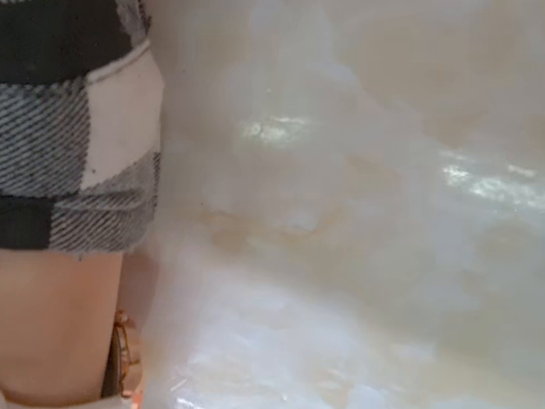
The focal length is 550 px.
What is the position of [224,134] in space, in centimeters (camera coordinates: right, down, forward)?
(-1.3, -1.6, 14.3)

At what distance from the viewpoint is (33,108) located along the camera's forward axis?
9.0 cm

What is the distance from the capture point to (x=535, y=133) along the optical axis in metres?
0.14

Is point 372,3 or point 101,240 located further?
point 372,3

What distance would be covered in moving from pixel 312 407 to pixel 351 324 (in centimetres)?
2.3

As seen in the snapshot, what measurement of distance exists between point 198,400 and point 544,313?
7.9 cm

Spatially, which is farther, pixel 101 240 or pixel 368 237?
pixel 368 237

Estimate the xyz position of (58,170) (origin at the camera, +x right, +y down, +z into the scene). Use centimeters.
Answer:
(-3.8, -0.6, 9.4)

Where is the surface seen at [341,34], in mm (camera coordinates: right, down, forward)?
(13, -35, 137)

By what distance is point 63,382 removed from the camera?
114mm

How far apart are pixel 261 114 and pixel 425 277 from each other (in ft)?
0.17

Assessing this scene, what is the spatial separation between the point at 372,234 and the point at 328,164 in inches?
0.71

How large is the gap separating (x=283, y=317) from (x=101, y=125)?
7.1cm

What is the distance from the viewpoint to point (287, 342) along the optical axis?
14.6 centimetres

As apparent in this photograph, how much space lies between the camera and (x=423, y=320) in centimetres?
14.2

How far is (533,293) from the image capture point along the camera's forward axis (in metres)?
0.14

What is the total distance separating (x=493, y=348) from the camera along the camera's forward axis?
140 millimetres

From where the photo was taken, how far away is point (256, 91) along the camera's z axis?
14.1cm

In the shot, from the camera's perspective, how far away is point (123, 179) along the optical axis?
0.10 m

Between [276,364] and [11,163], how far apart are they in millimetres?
85

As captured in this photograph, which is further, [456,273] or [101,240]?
[456,273]
